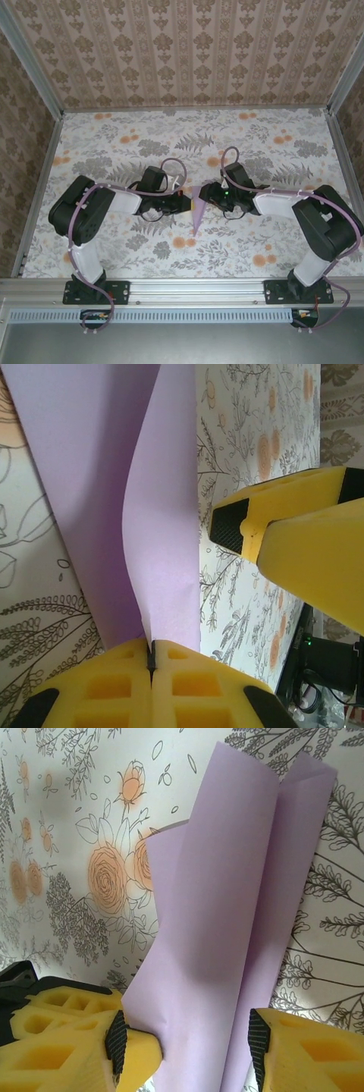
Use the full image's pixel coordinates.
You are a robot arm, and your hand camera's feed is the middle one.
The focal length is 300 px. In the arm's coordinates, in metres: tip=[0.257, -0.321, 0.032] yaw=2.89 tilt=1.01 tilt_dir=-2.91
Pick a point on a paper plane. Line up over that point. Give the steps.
Paper plane: pixel (127, 478)
Where the gripper would land: (110, 643)
Offset right in the picture ≈ -0.008 m, after correcting for the viewing angle (in raw pixels, the point is right of the landing spot)
Offset up in the picture ≈ 0.055 m
Picture right, in the arm's axes = (cos(yaw), sin(yaw)) = (cos(2.89), sin(2.89)) = (-0.969, 0.249)
Picture up, in the arm's axes = (-sin(yaw), cos(yaw)) = (-0.249, -0.969)
Move = offset right × picture right + offset up × picture up = -0.008 × (-0.969, 0.249) + 0.055 × (-0.249, -0.969) = (-0.006, -0.055) m
New position = tip + move = (0.257, -0.321) + (-0.006, -0.055) = (0.251, -0.376) m
Distance to move = √((-0.006)² + (-0.055)²) = 0.055 m
Lined up before moving (within 0.02 m)? 0.055 ≥ 0.02, so no
